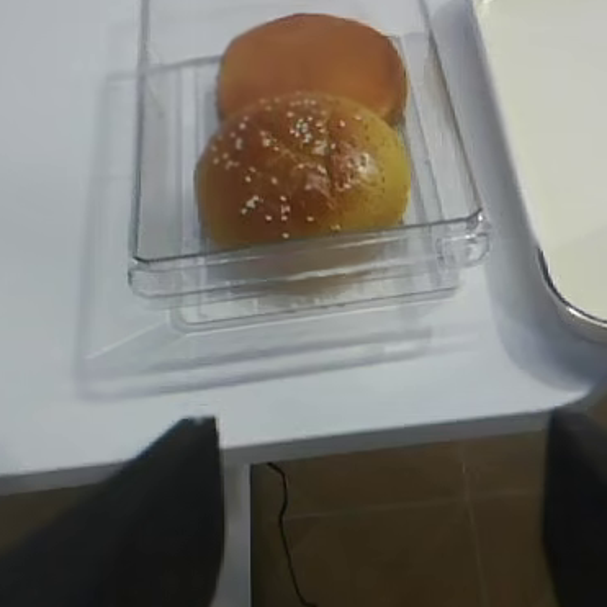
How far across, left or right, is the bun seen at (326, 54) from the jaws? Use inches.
To line the gripper up with the bun seen at (326, 54), it needs to move 0.8 inches to the left.

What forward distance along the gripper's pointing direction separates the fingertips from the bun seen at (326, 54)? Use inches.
The fingertips would draw even with the bun seen at (326, 54) after a forward move of 12.1 inches.

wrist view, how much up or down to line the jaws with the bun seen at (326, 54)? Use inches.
The gripper-frame vertical offset from the gripper line to the bun seen at (326, 54) comes out to 1.8 inches up.

